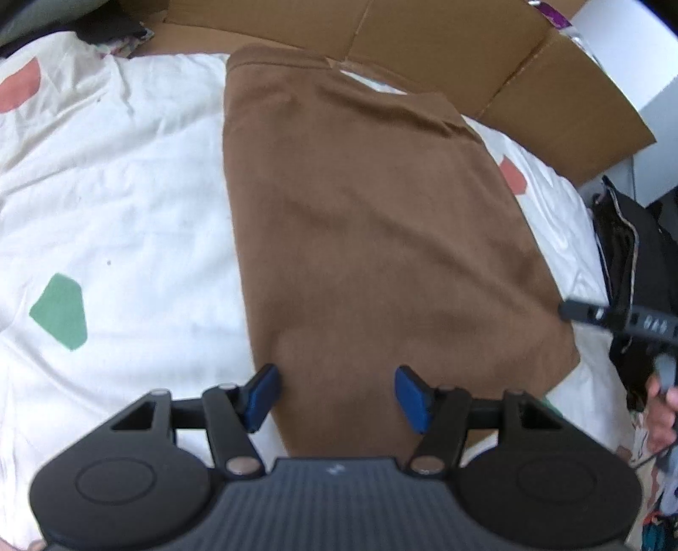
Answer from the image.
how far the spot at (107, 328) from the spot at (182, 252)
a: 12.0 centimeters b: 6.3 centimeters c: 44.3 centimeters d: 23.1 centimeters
b
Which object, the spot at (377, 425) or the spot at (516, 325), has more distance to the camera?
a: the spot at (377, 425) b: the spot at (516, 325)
b
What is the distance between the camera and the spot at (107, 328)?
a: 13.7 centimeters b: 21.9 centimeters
a
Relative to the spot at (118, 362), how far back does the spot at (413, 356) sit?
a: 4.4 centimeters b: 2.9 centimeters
a
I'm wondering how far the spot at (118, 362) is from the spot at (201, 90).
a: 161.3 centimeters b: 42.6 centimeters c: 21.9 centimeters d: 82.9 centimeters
c
